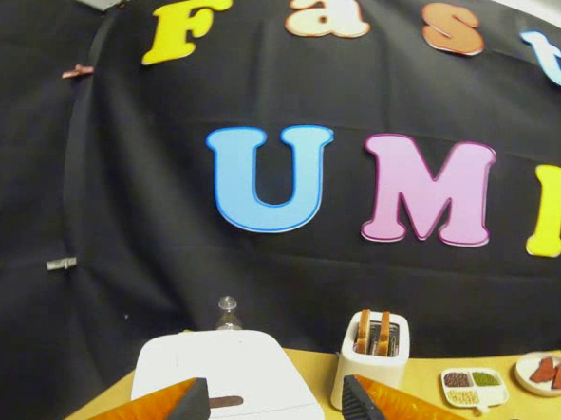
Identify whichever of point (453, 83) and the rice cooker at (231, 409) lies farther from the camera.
point (453, 83)
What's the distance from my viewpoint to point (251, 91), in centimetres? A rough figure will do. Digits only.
78
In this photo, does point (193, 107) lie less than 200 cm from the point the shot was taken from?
yes
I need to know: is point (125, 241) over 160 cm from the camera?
no
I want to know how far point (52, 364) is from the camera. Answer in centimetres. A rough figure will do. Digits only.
65
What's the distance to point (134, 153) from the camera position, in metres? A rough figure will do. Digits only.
0.82
